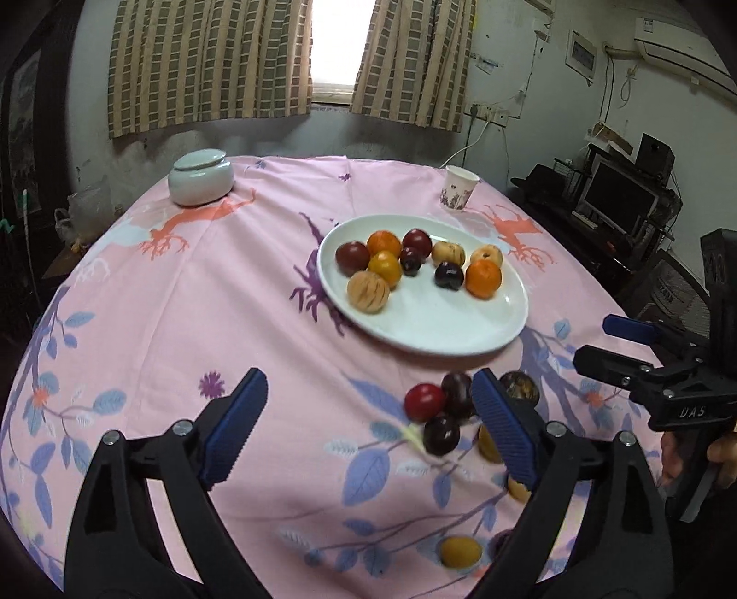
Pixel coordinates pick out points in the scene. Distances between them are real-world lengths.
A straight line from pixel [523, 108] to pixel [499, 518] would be 155.9 cm long.
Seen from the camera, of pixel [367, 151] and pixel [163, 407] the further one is pixel [367, 151].
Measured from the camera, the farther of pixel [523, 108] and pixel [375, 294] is pixel [523, 108].
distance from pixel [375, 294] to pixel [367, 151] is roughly 104.3 cm
